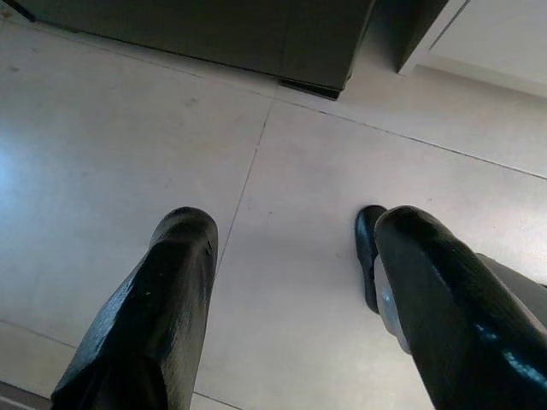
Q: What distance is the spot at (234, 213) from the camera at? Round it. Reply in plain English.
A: 25 inches or so.
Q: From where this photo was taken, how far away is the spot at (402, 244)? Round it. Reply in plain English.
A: 3 inches, roughly.
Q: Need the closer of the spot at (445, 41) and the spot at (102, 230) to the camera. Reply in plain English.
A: The nearer one is the spot at (445, 41).
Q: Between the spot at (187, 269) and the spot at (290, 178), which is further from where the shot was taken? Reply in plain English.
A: It's the spot at (290, 178).
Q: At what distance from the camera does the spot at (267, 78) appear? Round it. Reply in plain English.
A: Looks like 25 inches.
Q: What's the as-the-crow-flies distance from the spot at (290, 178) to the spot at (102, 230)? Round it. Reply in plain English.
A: Around 15 inches.
